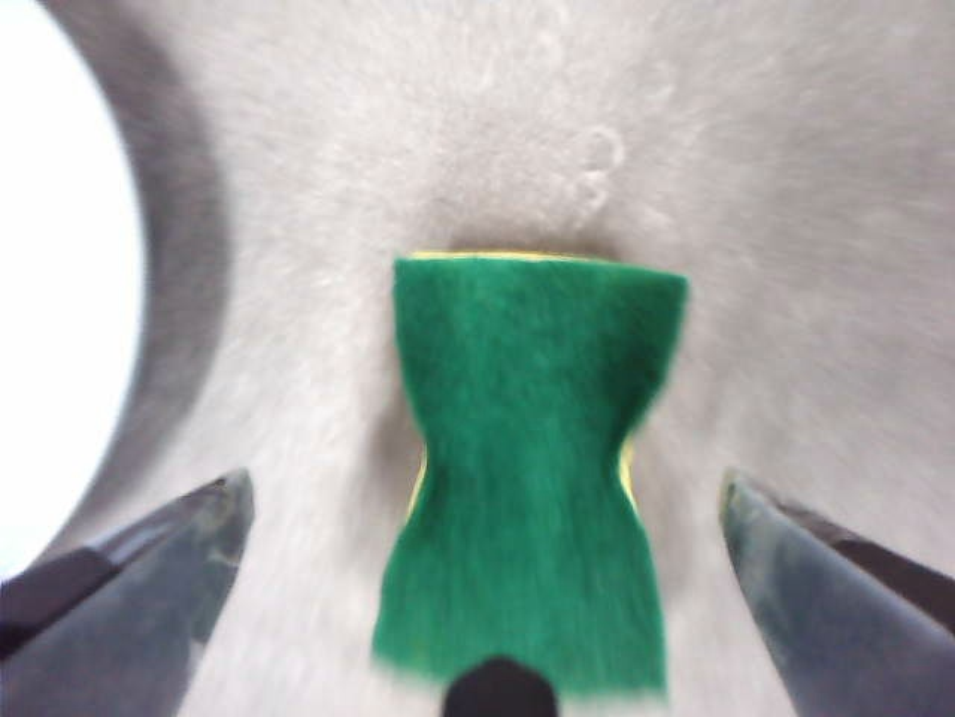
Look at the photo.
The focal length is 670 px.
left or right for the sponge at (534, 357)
right

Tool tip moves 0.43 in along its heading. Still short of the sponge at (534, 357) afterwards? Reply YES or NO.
YES

